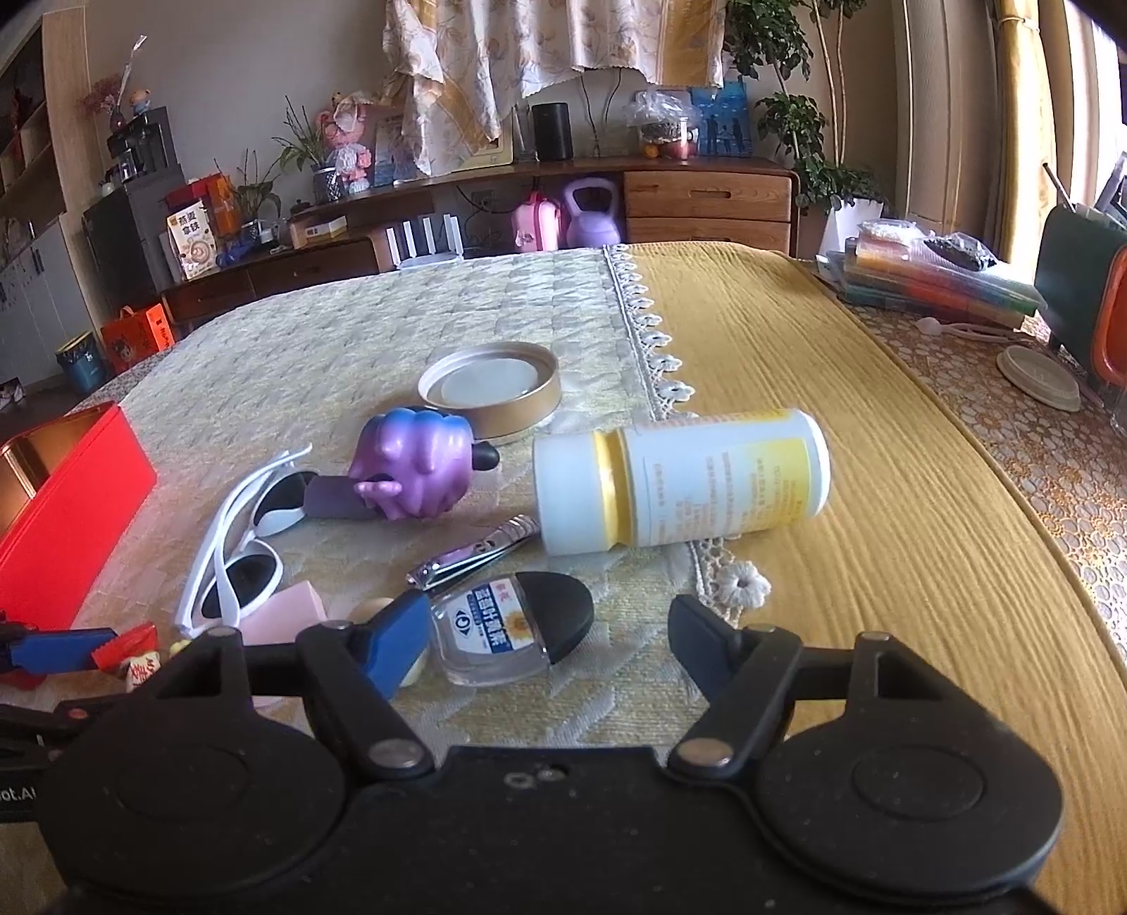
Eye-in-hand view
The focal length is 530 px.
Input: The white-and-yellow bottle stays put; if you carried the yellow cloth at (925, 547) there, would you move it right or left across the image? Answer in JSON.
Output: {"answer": "left"}
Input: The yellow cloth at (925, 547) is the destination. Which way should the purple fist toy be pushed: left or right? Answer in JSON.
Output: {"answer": "right"}
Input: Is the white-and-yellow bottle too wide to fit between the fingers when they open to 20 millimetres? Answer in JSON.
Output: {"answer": true}
